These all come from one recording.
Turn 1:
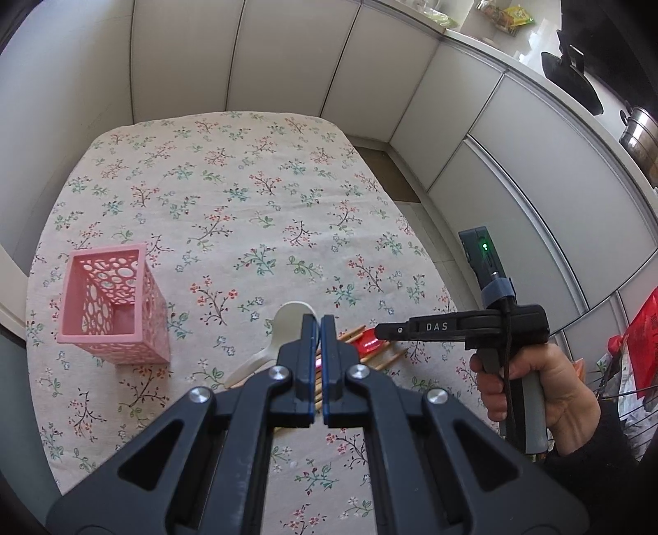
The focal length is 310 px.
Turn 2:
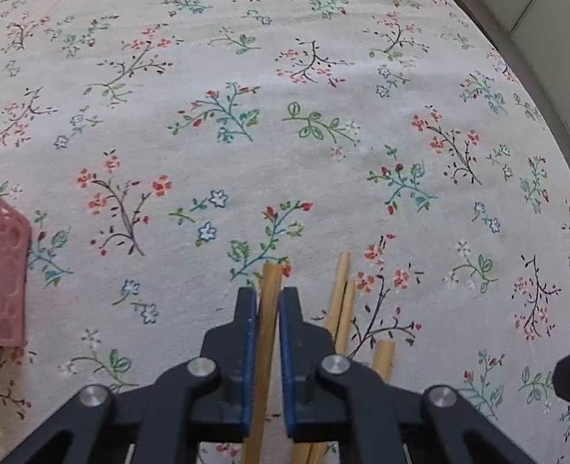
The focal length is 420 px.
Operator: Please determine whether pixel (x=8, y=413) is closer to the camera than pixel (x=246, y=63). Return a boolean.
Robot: True
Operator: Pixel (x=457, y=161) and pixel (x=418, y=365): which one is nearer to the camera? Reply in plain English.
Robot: Pretty sure it's pixel (x=418, y=365).
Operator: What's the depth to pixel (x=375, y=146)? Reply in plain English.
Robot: Depth: 7.6 inches.
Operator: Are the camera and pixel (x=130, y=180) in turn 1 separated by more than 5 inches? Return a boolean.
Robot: True
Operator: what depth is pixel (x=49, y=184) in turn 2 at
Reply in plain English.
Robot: The depth is 6.2 inches.
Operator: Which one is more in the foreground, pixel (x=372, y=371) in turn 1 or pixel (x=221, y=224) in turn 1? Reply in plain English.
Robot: Pixel (x=372, y=371) in turn 1 sits closer.
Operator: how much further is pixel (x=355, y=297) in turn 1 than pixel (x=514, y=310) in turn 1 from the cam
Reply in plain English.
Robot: I'd say 6.1 inches.
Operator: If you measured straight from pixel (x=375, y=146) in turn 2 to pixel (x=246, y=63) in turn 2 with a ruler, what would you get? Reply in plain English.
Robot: It comes to 3.8 inches.
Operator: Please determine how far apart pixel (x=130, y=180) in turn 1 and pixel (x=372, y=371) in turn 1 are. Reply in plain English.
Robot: 16.9 inches
